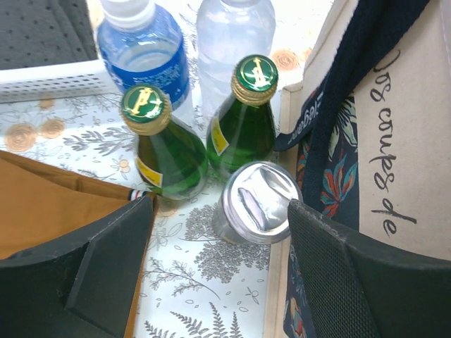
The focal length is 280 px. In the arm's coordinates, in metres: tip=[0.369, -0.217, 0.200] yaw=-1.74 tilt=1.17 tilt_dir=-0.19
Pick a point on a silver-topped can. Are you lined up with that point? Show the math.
Silver-topped can: at (251, 213)
Going straight down, the gripper lands at: (210, 231)
Error right in the picture ~ 0.022 m
Error up in the picture ~ 0.000 m
Picture right, in the arm's axes = (cos(yaw), sin(yaw)) = (cos(-1.74), sin(-1.74)) = (-0.168, -0.986)
Picture up, in the arm's axes = (-sin(yaw), cos(yaw)) = (0.986, -0.168)
Move = error right * picture right + error up * picture up = 0.022 * (-0.168, -0.986) + 0.000 * (0.986, -0.168) = (-0.004, -0.022) m
Target = tip + move = (0.369, -0.217) + (-0.004, -0.022) = (0.365, -0.239) m
Length of the move = sqrt((-0.004)**2 + (-0.022)**2) = 0.022 m
Lined up (within 0.02 m)? 0.022 >= 0.02, so no
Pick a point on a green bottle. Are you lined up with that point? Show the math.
Green bottle: at (171, 156)
Going straight down, the gripper lands at: (210, 231)
Error right in the picture ~ -0.033 m
Error up in the picture ~ 0.045 m
Picture right, in the arm's axes = (cos(yaw), sin(yaw)) = (cos(-1.74), sin(-1.74)) = (-0.168, -0.986)
Picture up, in the arm's axes = (-sin(yaw), cos(yaw)) = (0.986, -0.168)
Move = error right * picture right + error up * picture up = -0.033 * (-0.168, -0.986) + 0.045 * (0.986, -0.168) = (0.050, 0.025) m
Target = tip + move = (0.369, -0.217) + (0.050, 0.025) = (0.419, -0.192) m
Length of the move = sqrt(0.050**2 + 0.025**2) = 0.056 m
Lined up (within 0.02 m)? 0.056 >= 0.02, so no
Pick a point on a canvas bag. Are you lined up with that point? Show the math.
Canvas bag: at (389, 88)
Going straight down, the gripper lands at: (210, 231)
Error right in the picture ~ 0.089 m
Error up in the picture ~ 0.059 m
Picture right, in the arm's axes = (cos(yaw), sin(yaw)) = (cos(-1.74), sin(-1.74)) = (-0.168, -0.986)
Picture up, in the arm's axes = (-sin(yaw), cos(yaw)) = (0.986, -0.168)
Move = error right * picture right + error up * picture up = 0.089 * (-0.168, -0.986) + 0.059 * (0.986, -0.168) = (0.043, -0.098) m
Target = tip + move = (0.369, -0.217) + (0.043, -0.098) = (0.412, -0.315) m
Length of the move = sqrt(0.043**2 + (-0.098)**2) = 0.107 m
Lined up (within 0.02 m)? 0.107 >= 0.02, so no
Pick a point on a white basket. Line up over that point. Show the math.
White basket: at (77, 75)
Going straight down, the gripper lands at: (210, 231)
Error right in the picture ~ -0.126 m
Error up in the picture ~ 0.131 m
Picture right, in the arm's axes = (cos(yaw), sin(yaw)) = (cos(-1.74), sin(-1.74)) = (-0.168, -0.986)
Picture up, in the arm's axes = (-sin(yaw), cos(yaw)) = (0.986, -0.168)
Move = error right * picture right + error up * picture up = -0.126 * (-0.168, -0.986) + 0.131 * (0.986, -0.168) = (0.150, 0.102) m
Target = tip + move = (0.369, -0.217) + (0.150, 0.102) = (0.519, -0.115) m
Length of the move = sqrt(0.150**2 + 0.102**2) = 0.181 m
Lined up before moving (within 0.02 m)? 0.181 >= 0.02, so no
